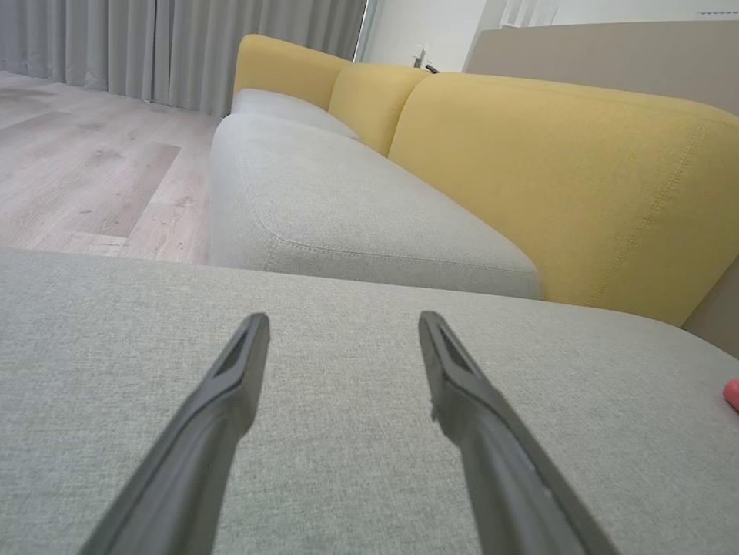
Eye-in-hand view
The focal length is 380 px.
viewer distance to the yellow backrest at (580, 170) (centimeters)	75
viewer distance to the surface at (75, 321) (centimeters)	20
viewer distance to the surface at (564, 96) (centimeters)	85
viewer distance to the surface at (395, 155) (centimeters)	154
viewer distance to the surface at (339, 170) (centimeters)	80
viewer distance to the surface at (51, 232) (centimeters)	92
